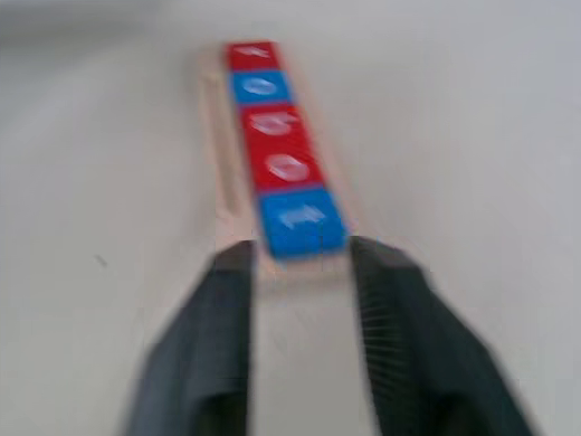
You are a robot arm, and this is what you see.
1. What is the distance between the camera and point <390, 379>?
About 7.3 centimetres.
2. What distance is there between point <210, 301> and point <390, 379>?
They're about 3.2 centimetres apart.
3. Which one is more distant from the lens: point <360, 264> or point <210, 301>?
Point <360, 264>, by depth.
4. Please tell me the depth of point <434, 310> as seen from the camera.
It's 7.0 centimetres away.
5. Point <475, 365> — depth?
6.4 centimetres or so.
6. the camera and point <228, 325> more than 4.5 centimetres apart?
yes
